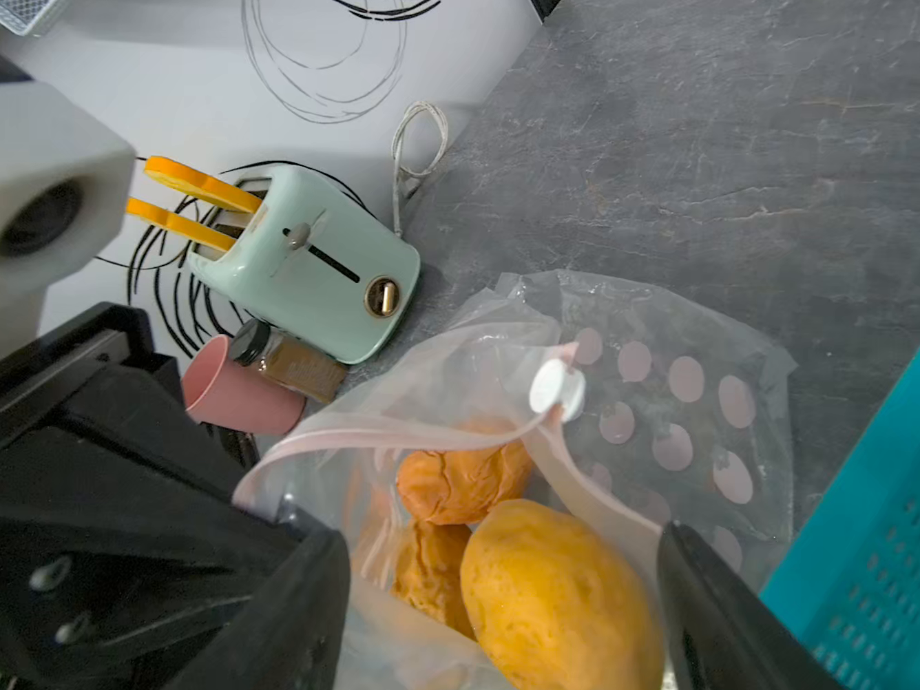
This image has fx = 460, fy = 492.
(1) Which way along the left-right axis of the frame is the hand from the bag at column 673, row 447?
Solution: left
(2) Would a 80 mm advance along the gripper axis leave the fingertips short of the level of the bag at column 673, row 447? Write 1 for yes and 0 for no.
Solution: 1
